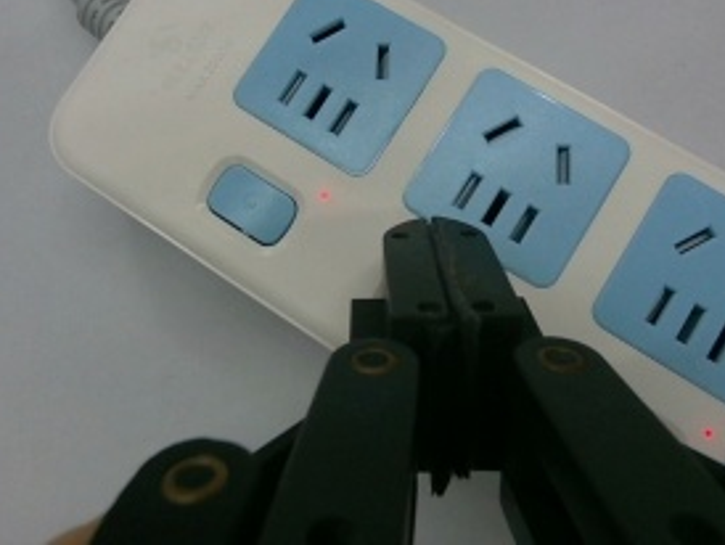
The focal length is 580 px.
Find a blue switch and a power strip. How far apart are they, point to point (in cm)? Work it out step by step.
Blue switch: pixel (257, 207), depth: about 11.7 cm
Power strip: pixel (287, 115), depth: about 11.9 cm
Offset in the image plane: about 2.0 cm
Depth offset = 11.9 - 11.7 = 0.2 cm
Total distance = sqrt(offset in the image plane^2 + depth offset^2) = sqrt(2.0^2 + 0.2^2) = 2.0 cm
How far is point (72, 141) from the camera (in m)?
0.122
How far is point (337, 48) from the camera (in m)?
0.121
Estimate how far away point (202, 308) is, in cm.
14.4
